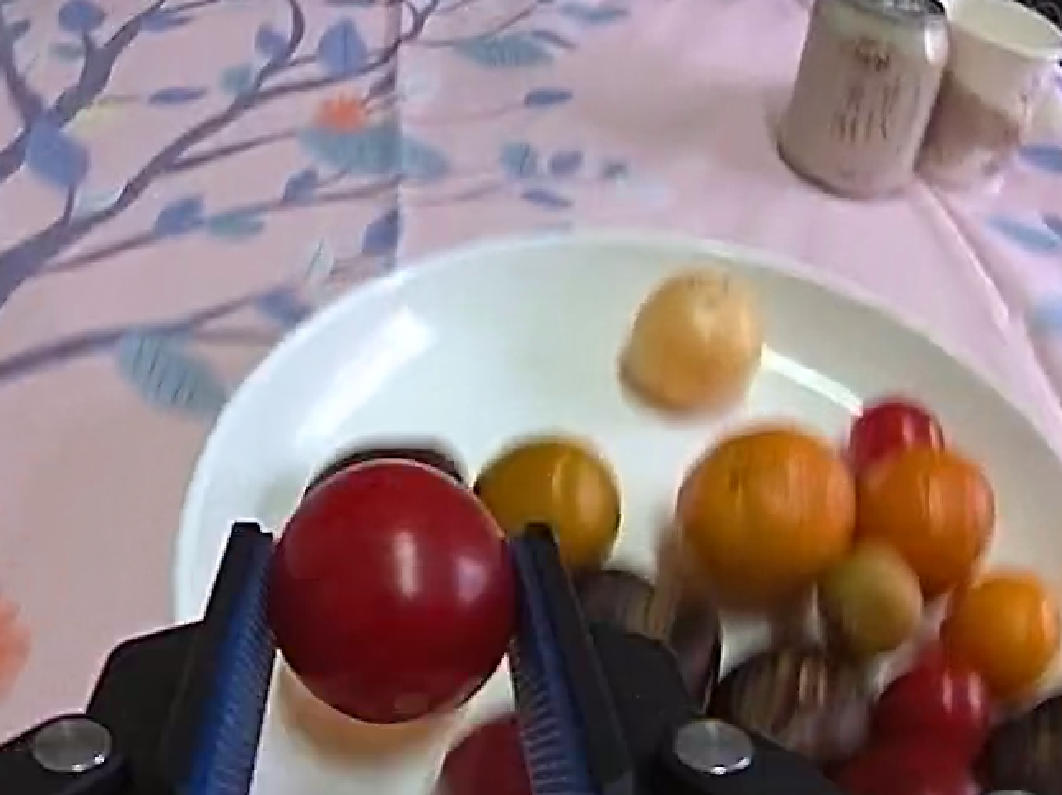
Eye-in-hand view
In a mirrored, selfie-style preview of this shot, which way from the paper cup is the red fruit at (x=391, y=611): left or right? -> right
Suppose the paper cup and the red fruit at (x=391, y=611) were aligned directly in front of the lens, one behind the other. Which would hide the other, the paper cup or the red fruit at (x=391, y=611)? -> the red fruit
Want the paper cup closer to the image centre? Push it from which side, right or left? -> right
